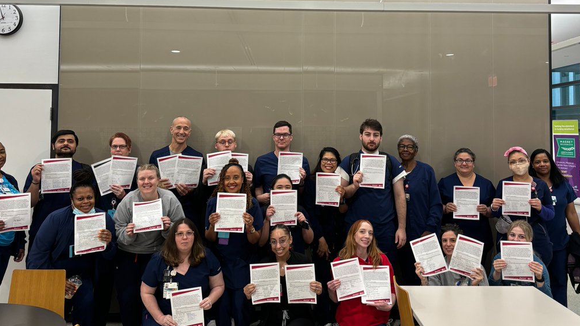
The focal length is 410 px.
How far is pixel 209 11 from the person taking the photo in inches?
177

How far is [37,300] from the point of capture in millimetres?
2720

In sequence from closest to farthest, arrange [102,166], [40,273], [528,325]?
[528,325] < [40,273] < [102,166]

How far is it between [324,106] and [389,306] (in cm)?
236

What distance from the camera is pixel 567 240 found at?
3.79m

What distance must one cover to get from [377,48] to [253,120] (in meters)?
1.61

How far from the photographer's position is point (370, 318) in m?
2.94

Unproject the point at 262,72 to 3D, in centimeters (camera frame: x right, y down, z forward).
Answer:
(-30, -99, 448)

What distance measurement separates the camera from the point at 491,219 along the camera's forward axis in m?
4.51

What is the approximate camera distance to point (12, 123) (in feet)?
14.4

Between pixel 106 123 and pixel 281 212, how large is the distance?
2.27 meters

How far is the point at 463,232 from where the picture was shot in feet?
13.0

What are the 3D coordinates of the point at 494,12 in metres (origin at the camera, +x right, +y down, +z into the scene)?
(2.06, -1.52, 4.09)

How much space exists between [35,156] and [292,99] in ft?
9.24

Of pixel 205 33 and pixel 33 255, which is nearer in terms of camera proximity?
pixel 33 255

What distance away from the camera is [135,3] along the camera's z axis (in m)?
3.74

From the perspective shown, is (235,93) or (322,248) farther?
(235,93)

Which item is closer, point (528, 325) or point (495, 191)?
point (528, 325)

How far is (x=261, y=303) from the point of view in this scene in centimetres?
298

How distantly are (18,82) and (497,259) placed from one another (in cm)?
493

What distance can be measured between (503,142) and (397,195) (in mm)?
1710

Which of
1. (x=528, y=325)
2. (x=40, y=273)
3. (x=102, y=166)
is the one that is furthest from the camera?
(x=102, y=166)

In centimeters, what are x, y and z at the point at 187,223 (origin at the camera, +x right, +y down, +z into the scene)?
(-73, 43, 292)
